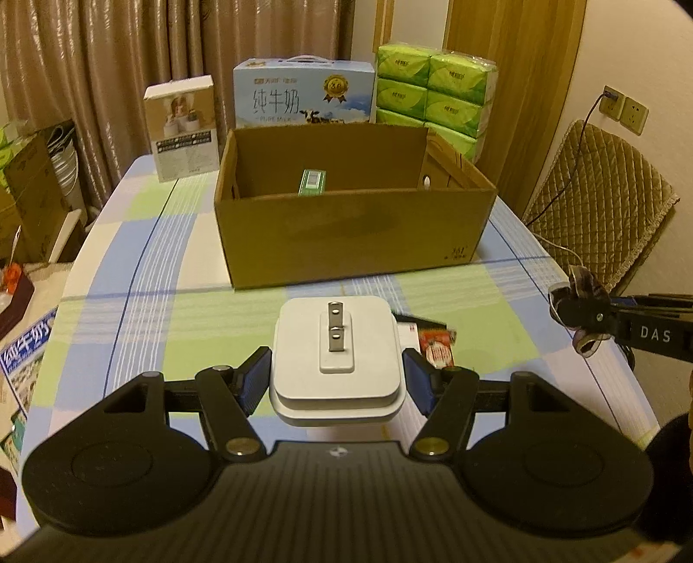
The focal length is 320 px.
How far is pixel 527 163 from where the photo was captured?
0.907 metres

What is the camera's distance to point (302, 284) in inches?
15.94

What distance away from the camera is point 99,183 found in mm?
1267

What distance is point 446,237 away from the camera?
1.303ft

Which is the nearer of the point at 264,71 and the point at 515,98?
the point at 264,71

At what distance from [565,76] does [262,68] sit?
90.3 centimetres

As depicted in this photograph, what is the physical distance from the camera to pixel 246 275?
373 millimetres

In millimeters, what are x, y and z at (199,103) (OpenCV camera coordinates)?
(-250, -311, 484)

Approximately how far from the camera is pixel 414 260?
16.38 inches

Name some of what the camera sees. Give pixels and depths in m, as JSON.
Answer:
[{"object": "padded chair", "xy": [601, 204], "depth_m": 0.662}, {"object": "small green packet", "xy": [312, 181], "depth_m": 0.409}, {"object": "open cardboard box", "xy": [346, 234], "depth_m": 0.358}, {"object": "blue milk carton case", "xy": [303, 93], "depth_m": 0.544}, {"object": "white product box", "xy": [182, 126], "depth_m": 0.499}, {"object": "red-printed packet", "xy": [439, 349], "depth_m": 0.327}]

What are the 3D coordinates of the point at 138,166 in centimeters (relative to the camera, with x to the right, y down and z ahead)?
(-45.5, -24.9, 60.6)

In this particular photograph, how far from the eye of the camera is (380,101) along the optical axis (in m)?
0.693

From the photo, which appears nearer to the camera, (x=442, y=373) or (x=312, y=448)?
(x=312, y=448)

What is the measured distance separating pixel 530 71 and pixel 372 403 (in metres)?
0.983

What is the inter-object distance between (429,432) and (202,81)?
0.642 m

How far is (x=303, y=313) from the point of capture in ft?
0.501

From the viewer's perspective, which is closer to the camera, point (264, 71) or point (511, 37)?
point (264, 71)

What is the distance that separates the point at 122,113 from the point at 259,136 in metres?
1.277
